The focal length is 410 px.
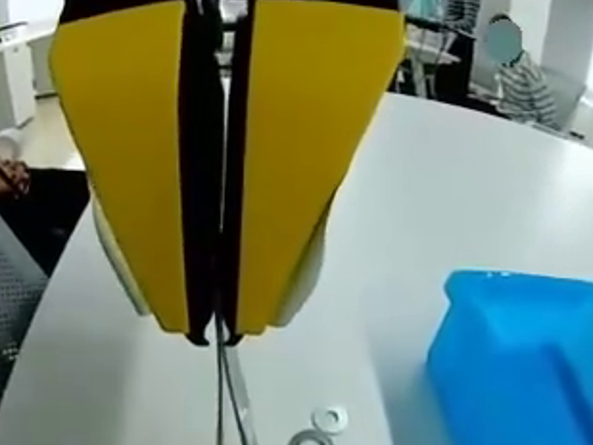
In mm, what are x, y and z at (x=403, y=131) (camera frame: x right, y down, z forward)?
(147, -130, 538)

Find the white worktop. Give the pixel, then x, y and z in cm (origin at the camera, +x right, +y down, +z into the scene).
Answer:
(436, 215), at (12.1, -1.0, 33.8)

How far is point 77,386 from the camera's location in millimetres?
156

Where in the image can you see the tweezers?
(229, 413)

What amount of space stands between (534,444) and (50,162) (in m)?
2.486

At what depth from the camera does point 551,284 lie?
18.8cm

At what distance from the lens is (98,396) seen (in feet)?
0.503

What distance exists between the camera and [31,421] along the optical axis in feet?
0.442

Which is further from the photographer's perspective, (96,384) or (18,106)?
(18,106)

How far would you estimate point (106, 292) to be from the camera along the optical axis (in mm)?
211

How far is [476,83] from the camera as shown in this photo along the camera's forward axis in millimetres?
2095

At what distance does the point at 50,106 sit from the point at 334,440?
12.593 feet

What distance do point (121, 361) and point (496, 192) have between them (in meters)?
0.402

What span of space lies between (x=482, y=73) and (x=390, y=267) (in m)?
2.242

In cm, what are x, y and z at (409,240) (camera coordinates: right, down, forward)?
(8.5, 1.1, 29.7)

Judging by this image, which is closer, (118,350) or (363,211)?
(118,350)

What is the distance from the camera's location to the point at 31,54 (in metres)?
2.960

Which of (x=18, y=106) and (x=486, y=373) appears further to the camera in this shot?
(x=18, y=106)

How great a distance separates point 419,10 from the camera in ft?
5.421
